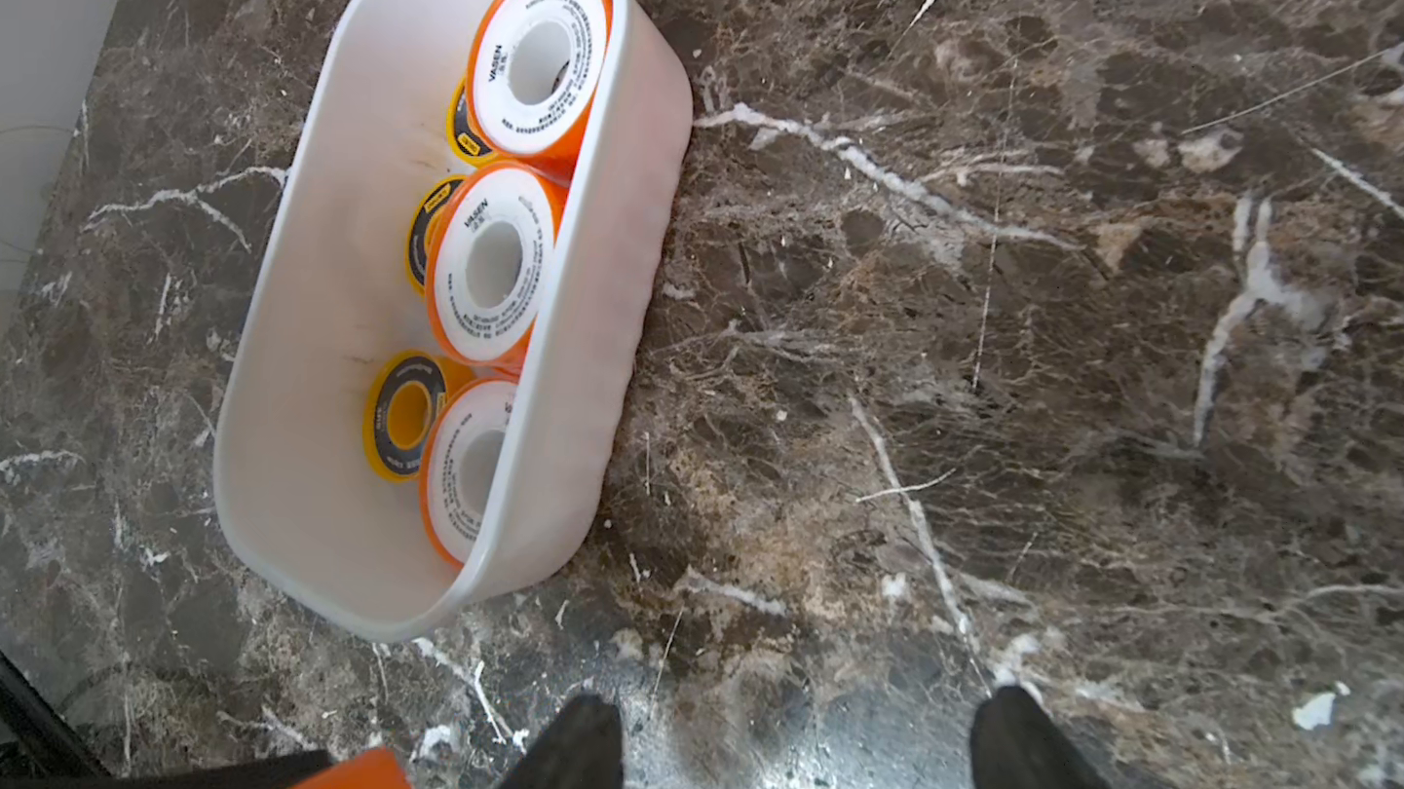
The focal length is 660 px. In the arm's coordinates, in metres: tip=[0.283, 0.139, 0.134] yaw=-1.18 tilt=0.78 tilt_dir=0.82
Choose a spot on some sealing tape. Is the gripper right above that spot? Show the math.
Sealing tape: at (536, 64)
Where the gripper would land: (949, 610)
Offset right in the image ~ -0.143 m
Offset up in the image ~ 0.186 m
Image right, in the arm's axes = (cos(yaw), sin(yaw)) = (cos(-1.18), sin(-1.18)) = (0.381, -0.925)
Image up, in the arm's axes = (-sin(yaw), cos(yaw)) = (0.925, 0.381)
Move = offset right * image right + offset up * image up = -0.143 * (0.381, -0.925) + 0.186 * (0.925, 0.381) = (0.118, 0.203) m
Goal = tip + move = (0.283, 0.139) + (0.118, 0.203) = (0.401, 0.342) m
Length of the move = sqrt(0.118**2 + 0.203**2) = 0.235 m
Lined up (within 0.02 m)? 0.235 >= 0.02, so no
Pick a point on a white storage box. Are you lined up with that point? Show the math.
White storage box: at (322, 522)
Where the gripper would land: (949, 610)
Offset right in the image ~ -0.253 m
Offset up in the image ~ 0.023 m
Image right, in the arm's axes = (cos(yaw), sin(yaw)) = (cos(-1.18), sin(-1.18)) = (0.381, -0.925)
Image up, in the arm's axes = (-sin(yaw), cos(yaw)) = (0.925, 0.381)
Move = offset right * image right + offset up * image up = -0.253 * (0.381, -0.925) + 0.023 * (0.925, 0.381) = (-0.075, 0.243) m
Goal = tip + move = (0.283, 0.139) + (-0.075, 0.243) = (0.208, 0.382) m
Length of the move = sqrt((-0.075)**2 + 0.243**2) = 0.254 m
Lined up (within 0.02 m)? 0.254 >= 0.02, so no
